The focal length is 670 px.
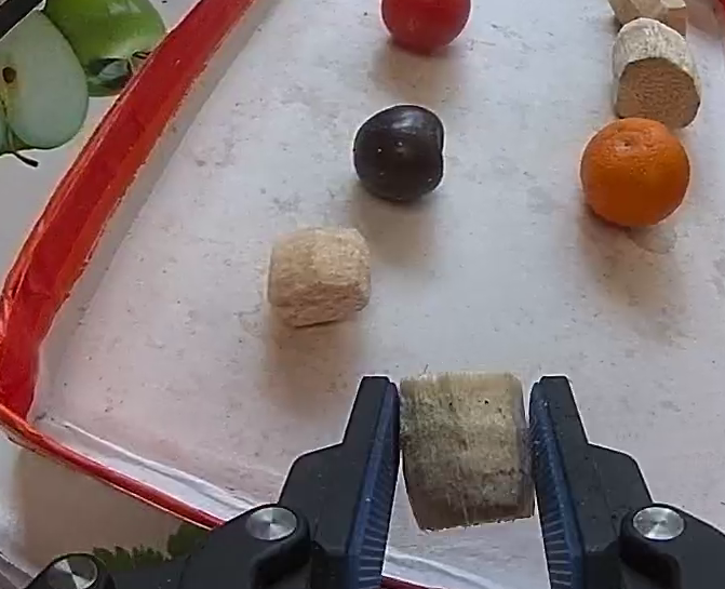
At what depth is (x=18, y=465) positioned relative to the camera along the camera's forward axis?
5.58 inches

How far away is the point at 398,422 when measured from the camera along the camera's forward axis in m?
0.118

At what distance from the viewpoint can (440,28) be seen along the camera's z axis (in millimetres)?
215

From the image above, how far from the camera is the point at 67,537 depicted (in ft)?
0.445

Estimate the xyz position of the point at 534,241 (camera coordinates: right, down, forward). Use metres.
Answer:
(0.051, -0.016, 0.195)

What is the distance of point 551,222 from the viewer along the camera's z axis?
0.200 metres

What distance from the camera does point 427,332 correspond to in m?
0.176

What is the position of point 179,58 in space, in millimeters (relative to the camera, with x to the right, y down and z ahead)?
(-56, -68, 183)

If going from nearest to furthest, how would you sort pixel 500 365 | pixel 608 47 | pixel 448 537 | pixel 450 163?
1. pixel 448 537
2. pixel 500 365
3. pixel 450 163
4. pixel 608 47

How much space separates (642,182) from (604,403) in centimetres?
6.6

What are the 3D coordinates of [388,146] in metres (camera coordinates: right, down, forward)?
(0.007, -0.040, 0.179)

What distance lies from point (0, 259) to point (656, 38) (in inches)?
8.84

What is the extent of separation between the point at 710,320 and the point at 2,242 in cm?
21.3

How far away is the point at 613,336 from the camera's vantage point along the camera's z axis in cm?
18.2

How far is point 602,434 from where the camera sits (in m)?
0.167

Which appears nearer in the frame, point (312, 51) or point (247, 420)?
point (247, 420)

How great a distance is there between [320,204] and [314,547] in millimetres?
124

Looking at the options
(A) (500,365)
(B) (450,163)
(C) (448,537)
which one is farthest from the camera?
(B) (450,163)

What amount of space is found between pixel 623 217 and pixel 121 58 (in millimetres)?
172

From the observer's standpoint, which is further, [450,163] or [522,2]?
[522,2]

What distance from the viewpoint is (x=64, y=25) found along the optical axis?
19.4 cm

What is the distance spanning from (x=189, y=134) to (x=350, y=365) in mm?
89

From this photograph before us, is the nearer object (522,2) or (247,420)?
(247,420)
